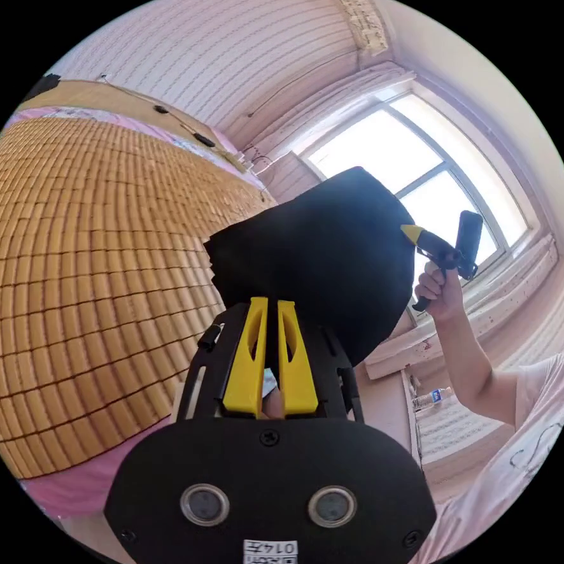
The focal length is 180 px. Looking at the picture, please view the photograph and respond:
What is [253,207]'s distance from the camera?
82.3 cm

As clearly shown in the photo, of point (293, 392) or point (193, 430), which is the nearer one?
point (193, 430)

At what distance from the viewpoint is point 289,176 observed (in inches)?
68.90

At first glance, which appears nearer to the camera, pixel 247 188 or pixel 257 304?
pixel 257 304

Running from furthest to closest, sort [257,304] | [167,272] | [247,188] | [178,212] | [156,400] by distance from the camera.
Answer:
1. [247,188]
2. [178,212]
3. [167,272]
4. [156,400]
5. [257,304]

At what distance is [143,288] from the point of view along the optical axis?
0.740 feet

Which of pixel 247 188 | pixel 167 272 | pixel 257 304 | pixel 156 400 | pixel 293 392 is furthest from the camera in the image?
pixel 247 188

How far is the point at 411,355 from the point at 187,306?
1.70 meters

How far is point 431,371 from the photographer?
45.64 inches

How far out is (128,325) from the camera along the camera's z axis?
179 mm

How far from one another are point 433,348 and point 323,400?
1.71 m

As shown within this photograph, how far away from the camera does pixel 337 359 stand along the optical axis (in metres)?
0.08

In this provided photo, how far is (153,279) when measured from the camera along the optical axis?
250mm

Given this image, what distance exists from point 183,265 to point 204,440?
335 millimetres

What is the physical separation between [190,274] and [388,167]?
2113 mm

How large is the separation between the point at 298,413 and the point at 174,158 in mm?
801

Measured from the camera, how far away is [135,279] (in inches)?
8.75

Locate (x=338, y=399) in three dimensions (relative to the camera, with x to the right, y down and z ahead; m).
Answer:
(0.023, 0.045, 0.059)

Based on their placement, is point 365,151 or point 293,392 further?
point 365,151

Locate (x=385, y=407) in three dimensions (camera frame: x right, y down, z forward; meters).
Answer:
(0.792, 0.918, 1.007)

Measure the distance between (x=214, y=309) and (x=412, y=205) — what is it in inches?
78.53

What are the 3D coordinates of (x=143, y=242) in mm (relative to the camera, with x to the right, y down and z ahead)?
(-250, -78, 266)

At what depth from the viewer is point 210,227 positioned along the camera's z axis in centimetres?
46.0
